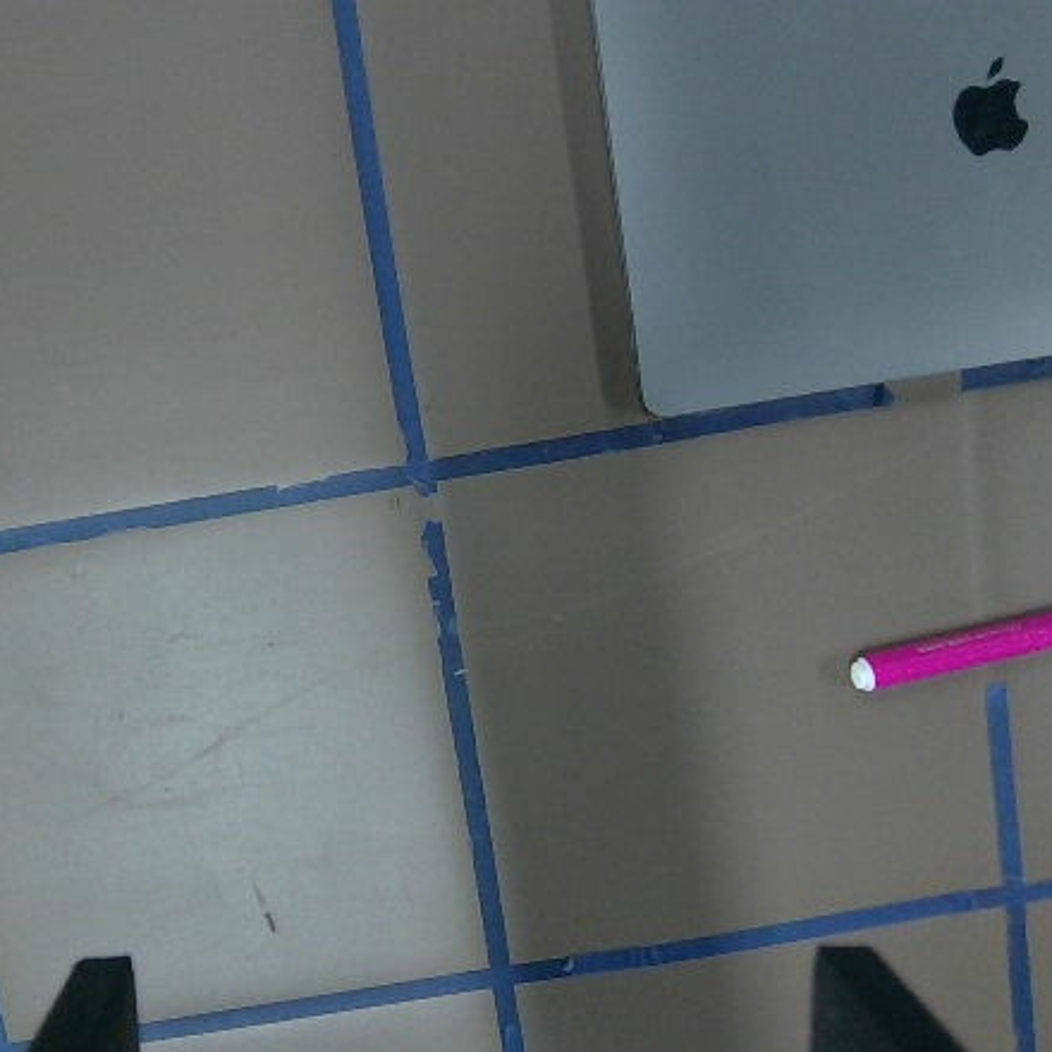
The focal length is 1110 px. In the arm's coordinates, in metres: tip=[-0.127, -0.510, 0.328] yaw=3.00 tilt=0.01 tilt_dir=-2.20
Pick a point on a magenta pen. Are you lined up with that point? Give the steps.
Magenta pen: at (1026, 634)
Spot straight below the gripper: (412, 627)
Error right in the picture ≈ 0.269 m
Error up in the picture ≈ -0.007 m
Picture right, in the arm's axes = (cos(yaw), sin(yaw)) = (cos(3.00), sin(3.00)) = (-0.990, 0.141)
Picture up, in the arm's axes = (-sin(yaw), cos(yaw)) = (-0.141, -0.990)
Move = error right × picture right + error up × picture up = 0.269 × (-0.990, 0.141) + (-0.007) × (-0.141, -0.990) = (-0.265, 0.045) m
New position = tip + move = (-0.127, -0.510) + (-0.265, 0.045) = (-0.392, -0.465) m
Distance to move = √((-0.265)² + 0.045²) = 0.269 m
Lined up (within 0.02 m)? 0.269 ≥ 0.02, so no
